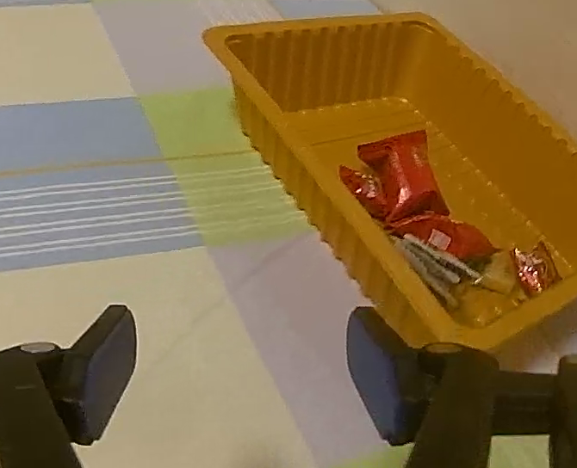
does the tray seen at 322,54 sit further than 30 centimetres away from the lens

Yes.

Which is nearer to us in this shot, point 348,154 or point 186,3?

Point 348,154.

From where the camera stands, is point 51,462 or point 497,324 closer?

Point 51,462.

camera to point 236,397 distance pls

30.7 centimetres.

